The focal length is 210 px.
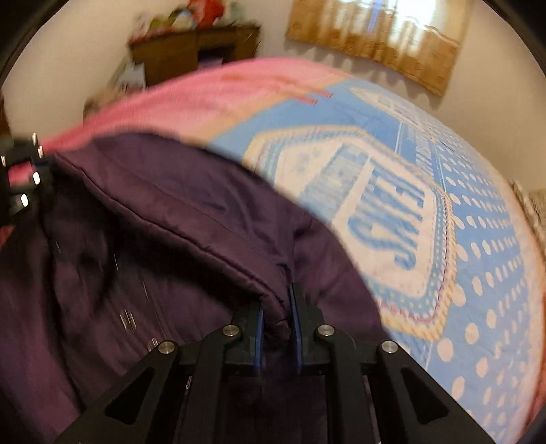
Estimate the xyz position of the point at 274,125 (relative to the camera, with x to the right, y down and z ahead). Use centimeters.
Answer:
(0.1, -17.3, 30.8)

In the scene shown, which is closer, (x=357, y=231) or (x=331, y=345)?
(x=331, y=345)

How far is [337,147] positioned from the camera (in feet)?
0.956

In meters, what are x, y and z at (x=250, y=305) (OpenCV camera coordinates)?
(-0.011, 0.033, 0.093)

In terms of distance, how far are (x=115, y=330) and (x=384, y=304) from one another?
223 mm

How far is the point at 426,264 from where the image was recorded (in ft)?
0.649

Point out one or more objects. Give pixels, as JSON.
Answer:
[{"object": "dark wooden cabinet", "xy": [195, 51]}]

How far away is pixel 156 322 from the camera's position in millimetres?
114

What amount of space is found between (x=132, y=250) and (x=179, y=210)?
5.6cm

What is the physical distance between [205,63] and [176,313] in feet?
6.204

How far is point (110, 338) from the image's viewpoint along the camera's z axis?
0.340ft

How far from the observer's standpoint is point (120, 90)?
35.63 inches

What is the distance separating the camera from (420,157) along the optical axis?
13.64 inches

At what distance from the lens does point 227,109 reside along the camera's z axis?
0.327 metres

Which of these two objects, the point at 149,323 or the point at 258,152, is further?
the point at 258,152

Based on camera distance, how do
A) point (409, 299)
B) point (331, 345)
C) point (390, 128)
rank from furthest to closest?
point (390, 128) > point (409, 299) > point (331, 345)

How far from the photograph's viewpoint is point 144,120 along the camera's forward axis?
280 millimetres

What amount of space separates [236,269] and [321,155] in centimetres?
22.9
